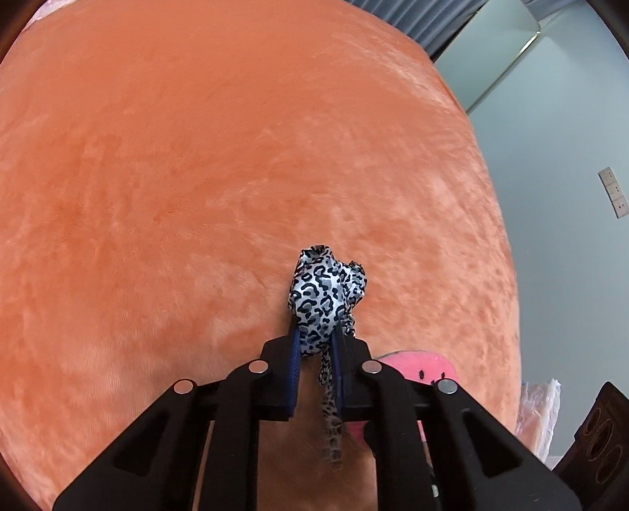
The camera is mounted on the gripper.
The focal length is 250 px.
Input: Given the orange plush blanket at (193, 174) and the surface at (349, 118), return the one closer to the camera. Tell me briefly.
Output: The orange plush blanket at (193, 174) is the nearer one.
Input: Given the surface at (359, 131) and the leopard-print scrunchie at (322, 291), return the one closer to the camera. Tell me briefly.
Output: The leopard-print scrunchie at (322, 291) is the nearer one.
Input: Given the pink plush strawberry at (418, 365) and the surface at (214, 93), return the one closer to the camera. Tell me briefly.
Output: The pink plush strawberry at (418, 365) is the nearer one.
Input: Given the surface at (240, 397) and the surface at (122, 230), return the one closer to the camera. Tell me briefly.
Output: The surface at (240, 397) is the nearer one.
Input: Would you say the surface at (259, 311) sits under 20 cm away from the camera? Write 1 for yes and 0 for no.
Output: 1
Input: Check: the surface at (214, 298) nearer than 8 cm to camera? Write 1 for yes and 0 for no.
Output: 0
